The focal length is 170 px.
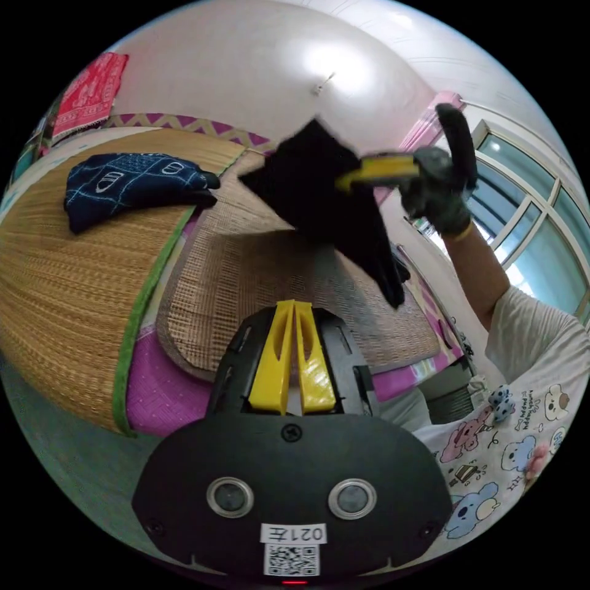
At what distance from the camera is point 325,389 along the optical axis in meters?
0.066

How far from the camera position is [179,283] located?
231mm

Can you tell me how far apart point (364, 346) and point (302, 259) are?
26.3 cm

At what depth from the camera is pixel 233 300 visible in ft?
0.877

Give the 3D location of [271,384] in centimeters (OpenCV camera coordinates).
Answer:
(-1.1, 3.6, 6.8)

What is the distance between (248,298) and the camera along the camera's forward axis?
11.28 inches

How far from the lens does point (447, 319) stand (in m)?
1.039

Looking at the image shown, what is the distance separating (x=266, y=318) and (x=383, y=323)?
46.1 cm

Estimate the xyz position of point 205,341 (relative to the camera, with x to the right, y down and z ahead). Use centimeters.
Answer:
(-12.2, 5.6, 20.4)

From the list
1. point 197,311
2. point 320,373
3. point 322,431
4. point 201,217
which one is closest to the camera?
point 322,431

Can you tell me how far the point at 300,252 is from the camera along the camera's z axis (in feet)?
1.528

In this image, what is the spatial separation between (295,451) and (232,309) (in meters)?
0.239

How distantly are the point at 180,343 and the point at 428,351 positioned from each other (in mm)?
749

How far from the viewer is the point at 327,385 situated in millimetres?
68

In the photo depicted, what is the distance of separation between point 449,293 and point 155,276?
1739mm

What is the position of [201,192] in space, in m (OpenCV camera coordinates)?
(-0.252, -0.275, 0.358)

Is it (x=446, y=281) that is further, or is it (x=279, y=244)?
(x=446, y=281)

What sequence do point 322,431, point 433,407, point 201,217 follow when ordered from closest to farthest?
point 322,431 → point 201,217 → point 433,407

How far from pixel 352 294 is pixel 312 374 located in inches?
16.83

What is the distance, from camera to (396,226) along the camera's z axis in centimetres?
166.0

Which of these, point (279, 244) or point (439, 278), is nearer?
point (279, 244)

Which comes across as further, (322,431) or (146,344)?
(146,344)

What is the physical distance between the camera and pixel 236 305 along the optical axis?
26.5cm
